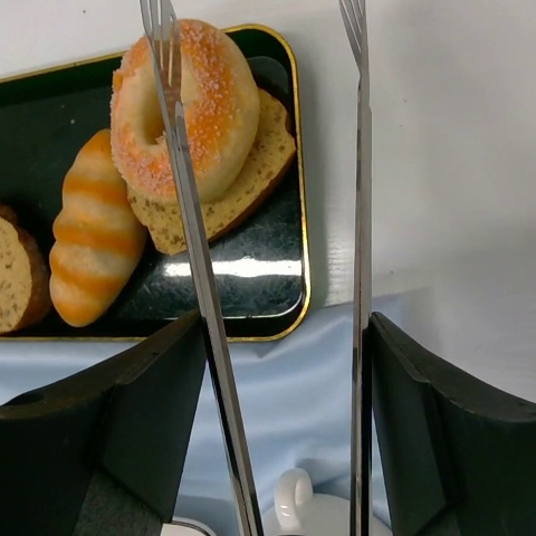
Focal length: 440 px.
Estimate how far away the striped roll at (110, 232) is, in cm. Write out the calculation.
Physical size ≈ 5.6 cm
Edge pixels: (55, 219), (144, 241)
Size in the image = √((144 - 55)² + (241 - 219)²) = 92 px
Depth = focal length · physical size / size in the image = 440 · 5.6 / 92 = 26.8 cm
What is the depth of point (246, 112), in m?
0.22
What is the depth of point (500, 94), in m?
0.23
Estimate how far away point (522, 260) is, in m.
0.23
